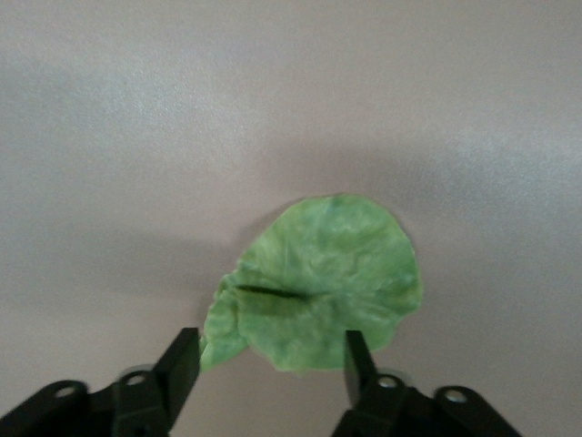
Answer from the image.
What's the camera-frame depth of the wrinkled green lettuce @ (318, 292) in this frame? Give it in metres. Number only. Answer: 0.21
